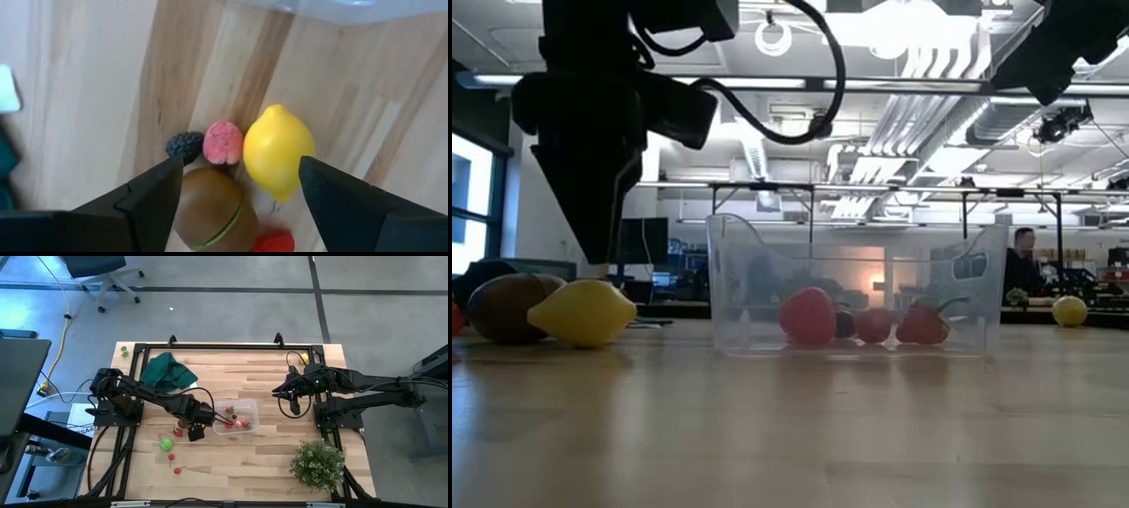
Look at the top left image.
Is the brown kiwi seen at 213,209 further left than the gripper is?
Yes.
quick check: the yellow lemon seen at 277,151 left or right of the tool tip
right
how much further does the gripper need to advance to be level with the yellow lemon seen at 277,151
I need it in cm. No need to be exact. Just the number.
2
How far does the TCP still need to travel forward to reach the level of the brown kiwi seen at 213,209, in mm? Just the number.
15
